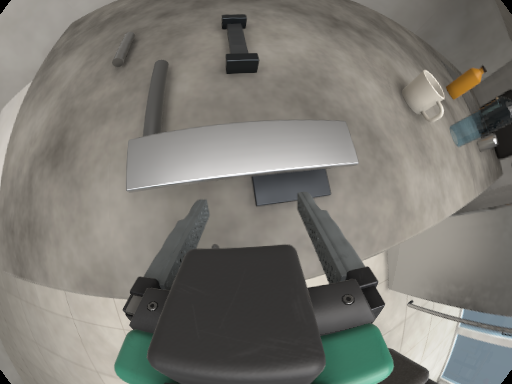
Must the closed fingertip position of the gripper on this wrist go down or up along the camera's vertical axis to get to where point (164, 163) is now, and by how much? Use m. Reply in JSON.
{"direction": "up", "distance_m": 0.035}

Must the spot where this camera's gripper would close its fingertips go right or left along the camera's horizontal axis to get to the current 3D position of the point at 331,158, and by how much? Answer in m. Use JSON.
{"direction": "right", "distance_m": 0.073}

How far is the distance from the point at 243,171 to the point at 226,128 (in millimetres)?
42

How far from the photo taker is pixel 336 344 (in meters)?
0.04

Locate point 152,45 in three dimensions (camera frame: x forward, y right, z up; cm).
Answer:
(25.3, -20.7, 29.2)

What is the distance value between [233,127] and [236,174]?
0.140 ft

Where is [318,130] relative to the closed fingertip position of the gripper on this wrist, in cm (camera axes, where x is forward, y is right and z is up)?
(-0.2, 6.3, 7.0)

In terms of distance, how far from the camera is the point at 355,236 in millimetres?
232

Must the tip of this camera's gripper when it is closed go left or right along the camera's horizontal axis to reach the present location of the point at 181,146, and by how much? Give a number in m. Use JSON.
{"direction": "left", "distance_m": 0.060}

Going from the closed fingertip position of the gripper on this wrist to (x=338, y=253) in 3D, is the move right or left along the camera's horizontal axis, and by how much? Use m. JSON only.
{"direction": "right", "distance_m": 0.045}

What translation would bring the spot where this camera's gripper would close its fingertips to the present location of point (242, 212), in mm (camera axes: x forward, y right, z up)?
(51, -13, -13)

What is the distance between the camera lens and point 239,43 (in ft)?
0.84

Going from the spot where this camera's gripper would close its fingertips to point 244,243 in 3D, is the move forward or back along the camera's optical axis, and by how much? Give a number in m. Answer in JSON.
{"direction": "forward", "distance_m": 0.044}

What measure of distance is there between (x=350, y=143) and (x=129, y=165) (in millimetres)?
211

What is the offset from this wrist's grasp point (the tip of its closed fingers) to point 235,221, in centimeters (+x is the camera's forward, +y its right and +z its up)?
(4.8, -2.1, -2.3)

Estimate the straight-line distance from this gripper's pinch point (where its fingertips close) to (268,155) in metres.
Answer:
0.05

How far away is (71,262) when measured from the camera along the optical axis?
16.9 cm

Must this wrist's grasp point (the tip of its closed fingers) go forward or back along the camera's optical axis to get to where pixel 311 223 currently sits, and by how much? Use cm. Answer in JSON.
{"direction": "back", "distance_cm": 4.6}

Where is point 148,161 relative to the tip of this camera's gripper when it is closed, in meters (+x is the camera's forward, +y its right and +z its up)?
(-0.028, -0.088, 0.037)

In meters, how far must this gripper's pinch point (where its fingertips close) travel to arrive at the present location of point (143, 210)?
0.14
